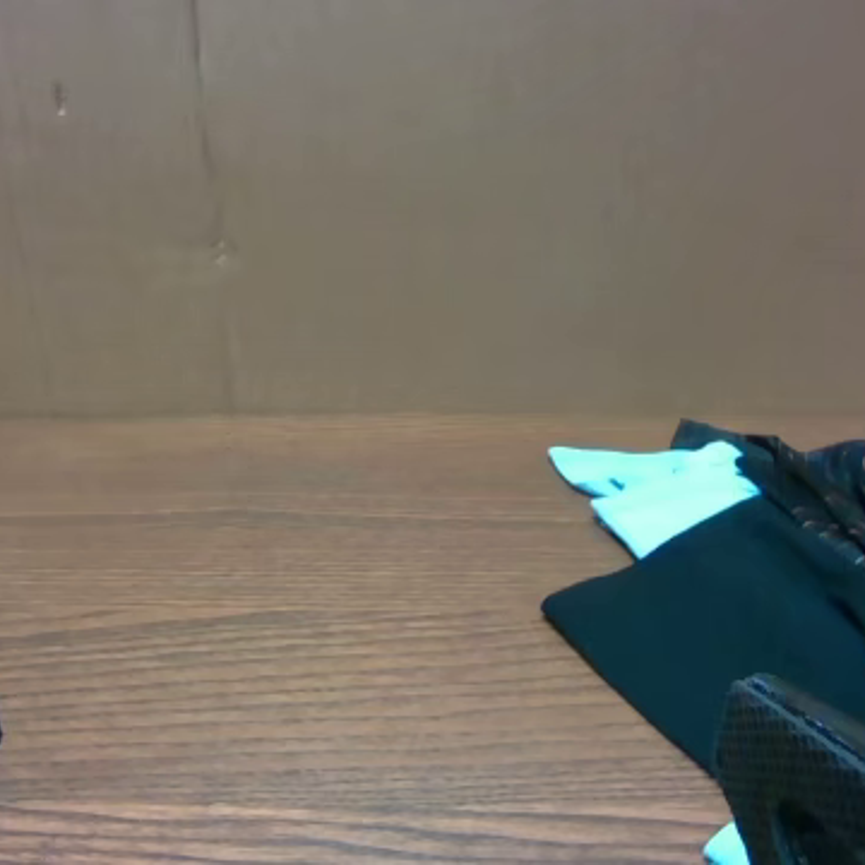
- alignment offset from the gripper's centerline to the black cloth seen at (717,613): right: 17.4 cm and down: 16.7 cm
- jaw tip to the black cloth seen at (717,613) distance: 33.7 cm
